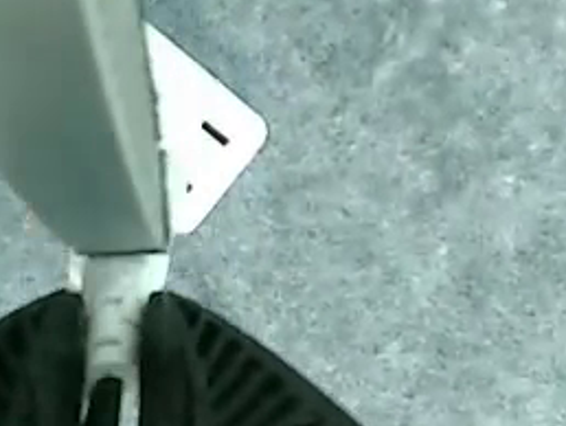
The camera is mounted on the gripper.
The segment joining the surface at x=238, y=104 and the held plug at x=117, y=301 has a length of 91mm.
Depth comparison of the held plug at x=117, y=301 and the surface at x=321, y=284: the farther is the surface at x=321, y=284.
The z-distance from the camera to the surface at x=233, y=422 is 106mm.
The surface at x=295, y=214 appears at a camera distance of 223mm.
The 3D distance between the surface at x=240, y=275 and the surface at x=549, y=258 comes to 73mm.
